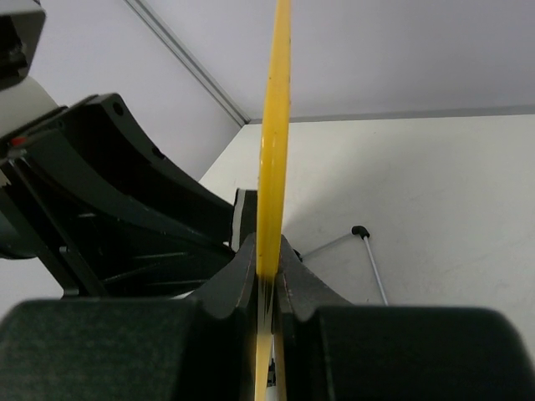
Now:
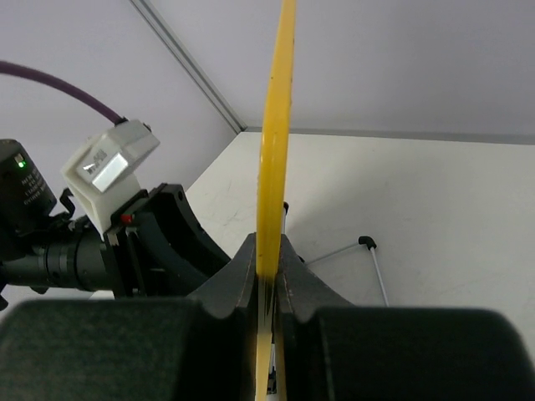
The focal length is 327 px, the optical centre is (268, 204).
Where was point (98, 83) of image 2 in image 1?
[100, 86]
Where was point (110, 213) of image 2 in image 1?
hidden
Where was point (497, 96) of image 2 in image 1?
[499, 66]
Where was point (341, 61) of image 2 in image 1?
[337, 44]
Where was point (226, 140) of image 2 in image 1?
[231, 134]
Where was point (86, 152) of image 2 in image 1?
moved
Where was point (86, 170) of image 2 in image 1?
moved
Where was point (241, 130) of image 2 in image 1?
[244, 123]
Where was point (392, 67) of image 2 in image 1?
[388, 45]
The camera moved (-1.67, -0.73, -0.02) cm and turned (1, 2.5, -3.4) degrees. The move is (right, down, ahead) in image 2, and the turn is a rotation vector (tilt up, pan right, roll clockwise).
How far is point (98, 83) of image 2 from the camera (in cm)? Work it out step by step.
In image 1: (100, 86)
Lens distortion: small
Corrected for the turn = (100, 86) rotated by (-1, -2.5, 3.4) degrees = (90, 79)
Shift in x = 90 − 98 = -8 px, too small to triangulate
Estimated depth ≈ 73.5 cm
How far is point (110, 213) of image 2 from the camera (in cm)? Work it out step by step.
In image 1: hidden, so can't triangulate
Estimated depth ≈ 21.6 cm
